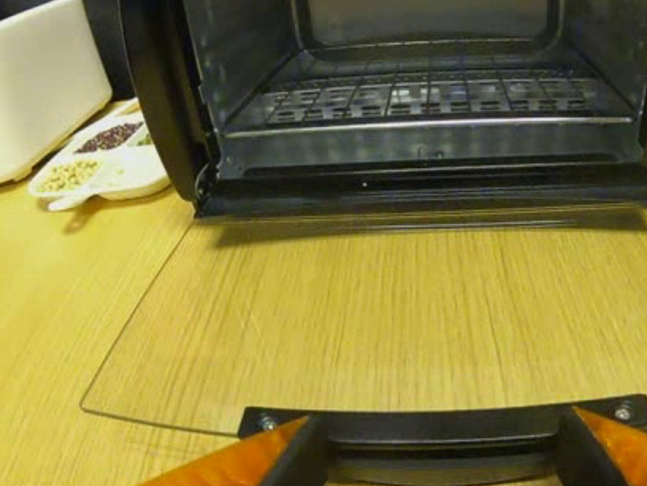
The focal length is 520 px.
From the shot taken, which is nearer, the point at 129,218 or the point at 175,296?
the point at 175,296

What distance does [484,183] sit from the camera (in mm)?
250

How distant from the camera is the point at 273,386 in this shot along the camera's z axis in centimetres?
20.1

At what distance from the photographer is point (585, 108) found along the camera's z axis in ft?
0.791

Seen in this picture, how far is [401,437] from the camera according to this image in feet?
0.486

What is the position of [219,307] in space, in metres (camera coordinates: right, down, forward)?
(-0.052, 0.036, 0.247)

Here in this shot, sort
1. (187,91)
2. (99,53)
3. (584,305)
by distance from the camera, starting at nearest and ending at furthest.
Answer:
(584,305) → (187,91) → (99,53)

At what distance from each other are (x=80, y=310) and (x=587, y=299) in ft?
0.861

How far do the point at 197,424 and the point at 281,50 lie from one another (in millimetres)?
313

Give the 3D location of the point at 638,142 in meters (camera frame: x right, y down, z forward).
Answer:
(0.162, -0.060, 0.222)

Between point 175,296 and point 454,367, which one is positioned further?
point 175,296

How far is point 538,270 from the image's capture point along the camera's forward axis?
8.79 inches

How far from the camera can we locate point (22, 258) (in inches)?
12.41

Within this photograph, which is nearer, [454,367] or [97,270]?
[454,367]

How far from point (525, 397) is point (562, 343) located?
0.033 metres

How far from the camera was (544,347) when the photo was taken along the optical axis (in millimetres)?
187

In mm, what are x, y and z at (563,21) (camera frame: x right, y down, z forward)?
(185, -205, 338)

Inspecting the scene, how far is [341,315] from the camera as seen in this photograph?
8.93 inches

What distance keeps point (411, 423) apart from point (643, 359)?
10.0 centimetres

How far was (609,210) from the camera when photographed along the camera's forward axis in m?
0.248

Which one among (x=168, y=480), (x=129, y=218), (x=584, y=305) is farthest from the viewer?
(x=129, y=218)

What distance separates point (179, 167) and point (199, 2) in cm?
10.4

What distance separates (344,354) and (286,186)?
0.370 feet
